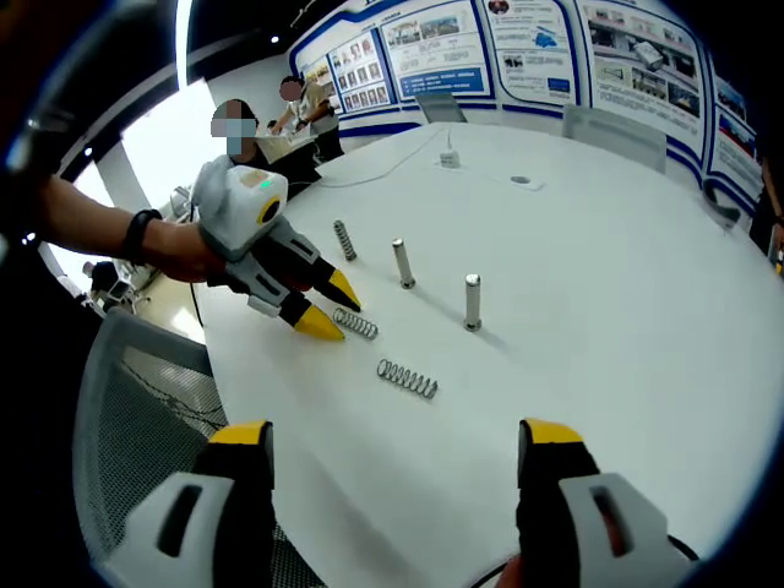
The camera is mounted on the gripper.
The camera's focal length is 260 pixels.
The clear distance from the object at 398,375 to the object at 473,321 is 2.4 inches.
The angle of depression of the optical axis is 44 deg.
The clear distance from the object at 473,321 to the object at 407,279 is 3.0 inches.
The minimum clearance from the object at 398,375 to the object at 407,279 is 3.7 inches.
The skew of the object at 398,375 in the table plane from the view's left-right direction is 34 deg.
